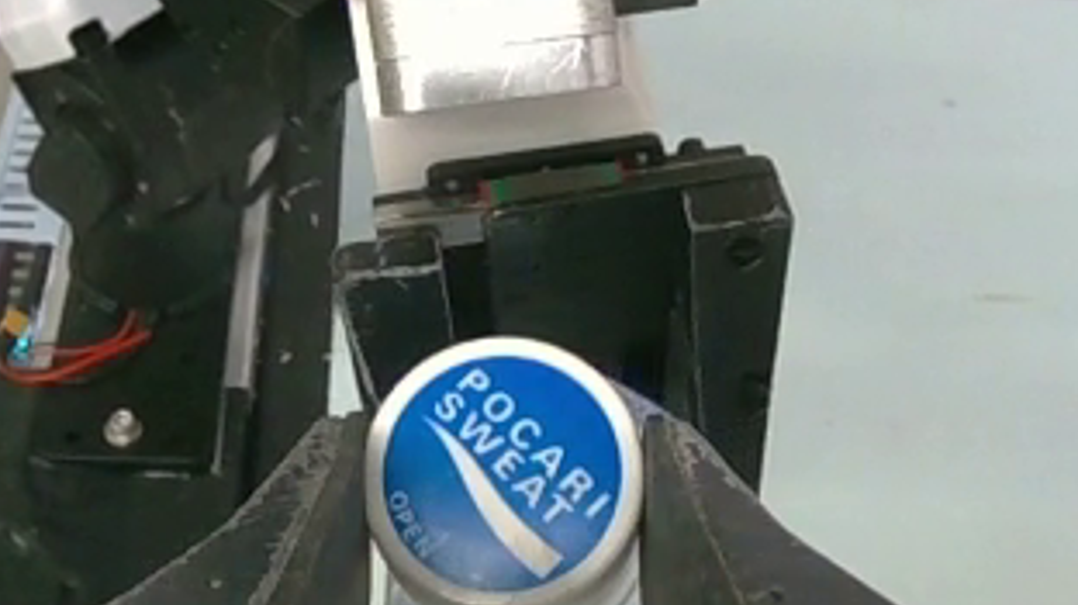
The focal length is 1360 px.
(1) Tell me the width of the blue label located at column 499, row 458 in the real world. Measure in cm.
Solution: about 2.3 centimetres
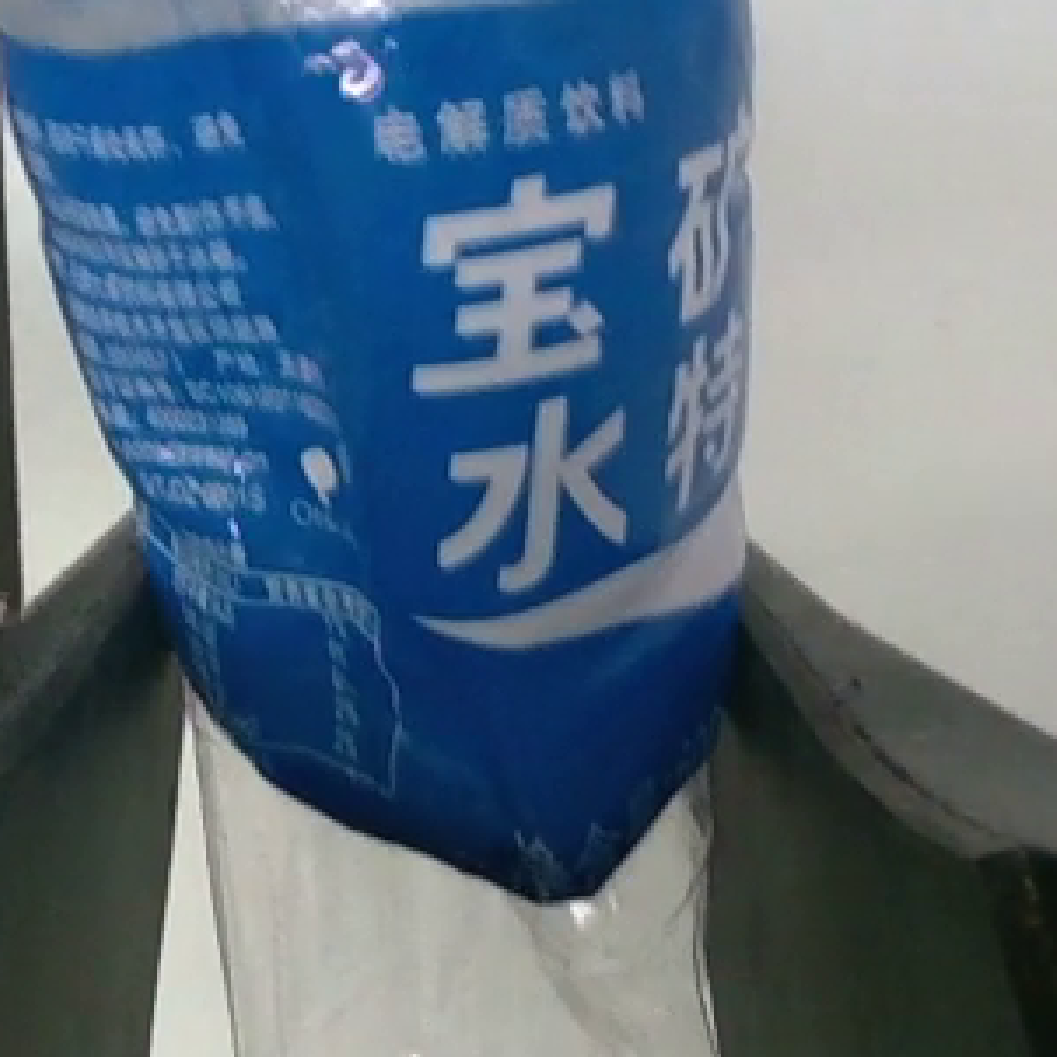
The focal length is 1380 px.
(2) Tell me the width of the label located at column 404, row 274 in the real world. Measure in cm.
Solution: about 4.7 centimetres
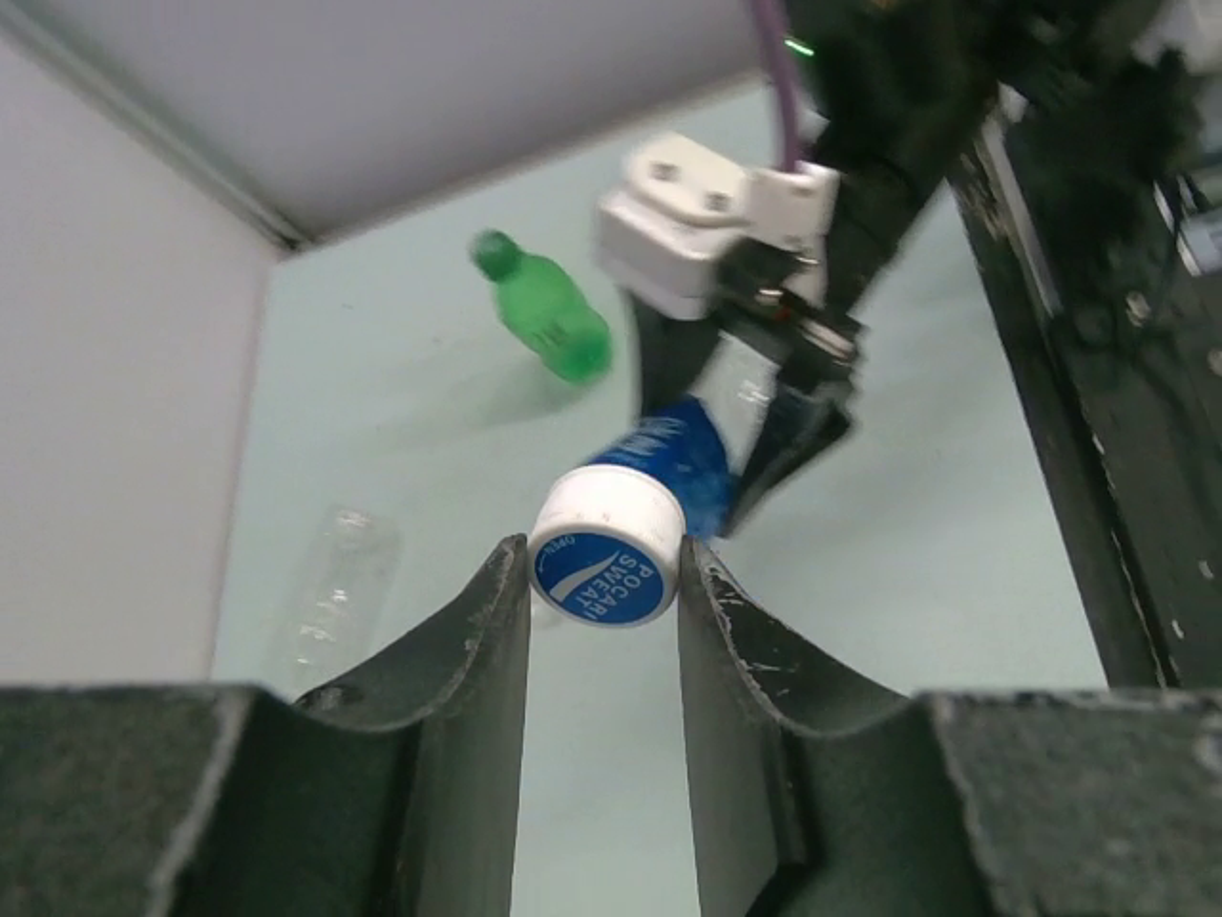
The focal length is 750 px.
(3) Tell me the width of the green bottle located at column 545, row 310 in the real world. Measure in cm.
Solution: about 5.9 centimetres
